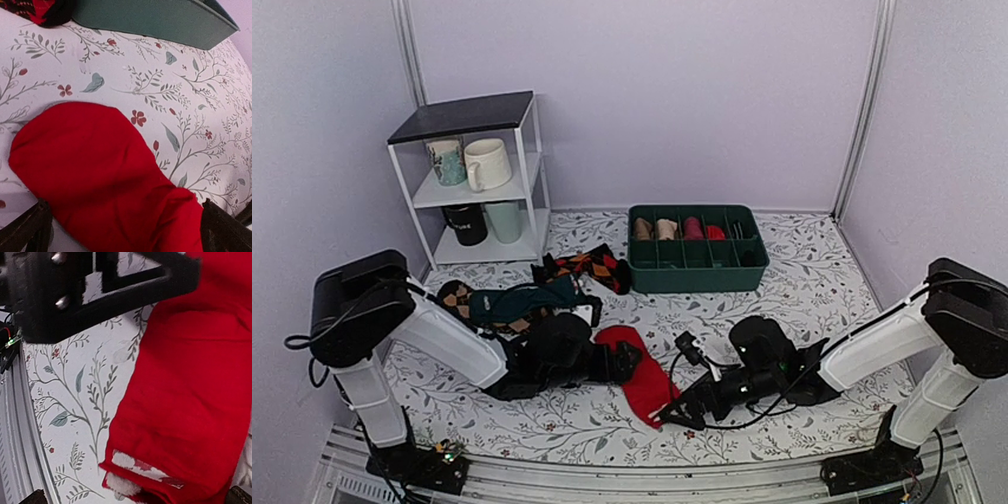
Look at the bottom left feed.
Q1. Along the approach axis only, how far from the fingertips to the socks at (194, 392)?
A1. Around 4.8 centimeters forward.

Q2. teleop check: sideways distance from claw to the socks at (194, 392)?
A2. Close to 3.5 centimeters right.

